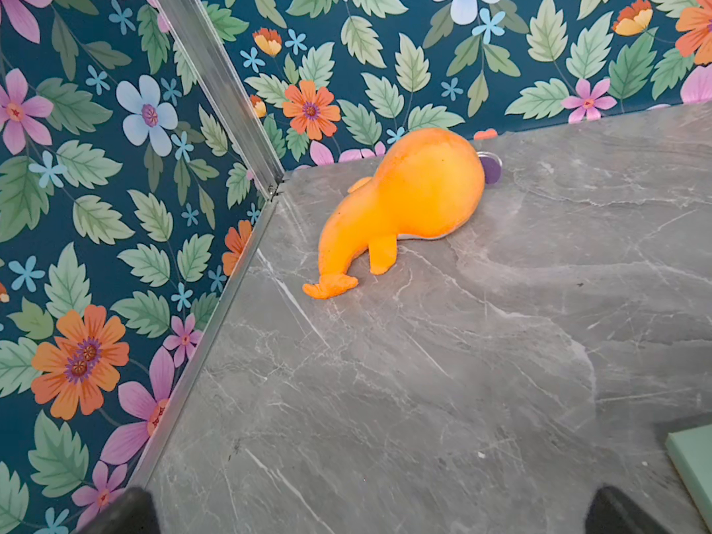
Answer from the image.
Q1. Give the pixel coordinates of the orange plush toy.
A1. [404, 203]

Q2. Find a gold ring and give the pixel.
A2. This photo doesn't show any gold ring.

